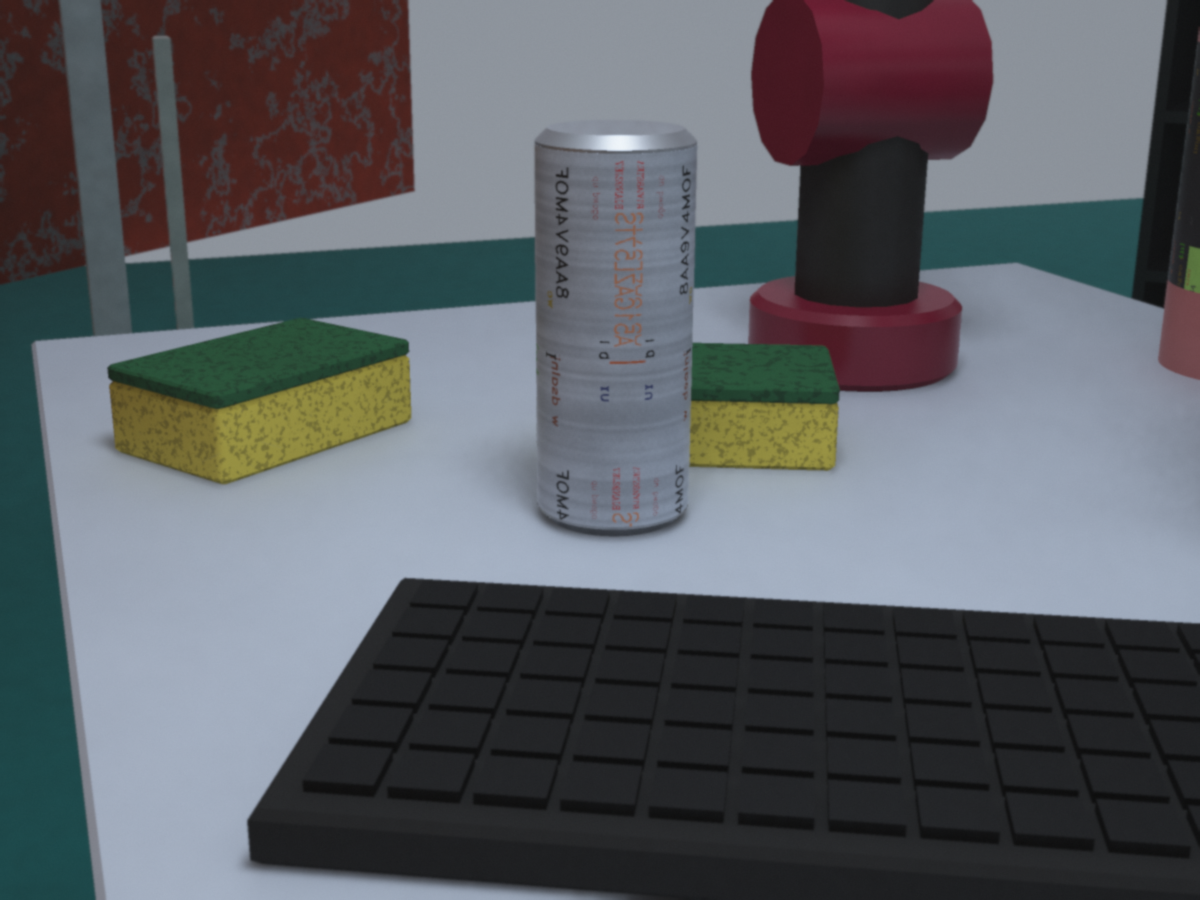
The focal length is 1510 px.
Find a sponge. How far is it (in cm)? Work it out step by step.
Pixel: (259, 397)
Opposite edges: (114, 437), (409, 364)
Size in the image = √((409 - 114)² + (437 - 364)²) = 304 px
Actual size ≈ 11.9 cm
Distance = focal length · actual size / size in the image = 1510 · 11.9 / 304 = 59.1 cm
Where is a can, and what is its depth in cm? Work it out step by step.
Pixel: (614, 323)
Opposite edges: (536, 328), (692, 328)
Size in the image = 692 - 536 = 156 px
Actual size ≈ 5.2 cm
Distance = focal length · actual size / size in the image = 1510 · 5.2 / 156 = 50.3 cm
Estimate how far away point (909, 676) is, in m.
0.379
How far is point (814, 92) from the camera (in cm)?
64.5
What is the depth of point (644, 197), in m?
0.475
